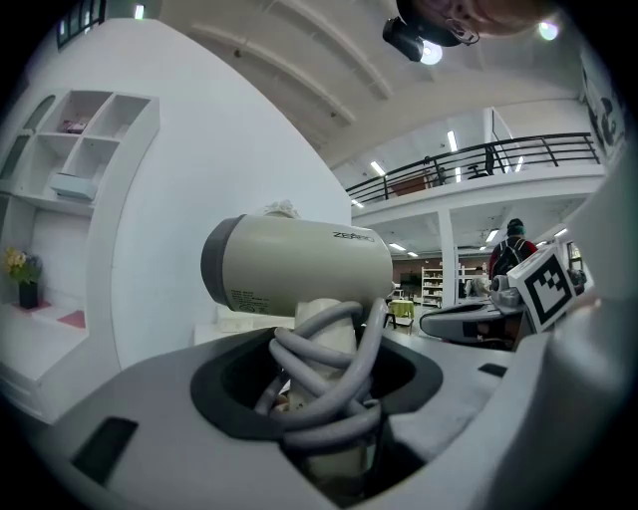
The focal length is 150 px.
Operator: Can you estimate how wide the hair dryer located at <300, 263> actually is?
Options: 0.6 in | 4.8 in | 1.2 in | 2.4 in
Robot: 2.4 in
Operator: i need the depth for the hair dryer located at <300, 263>
Options: 3.8 in | 1.9 in
Robot: 3.8 in
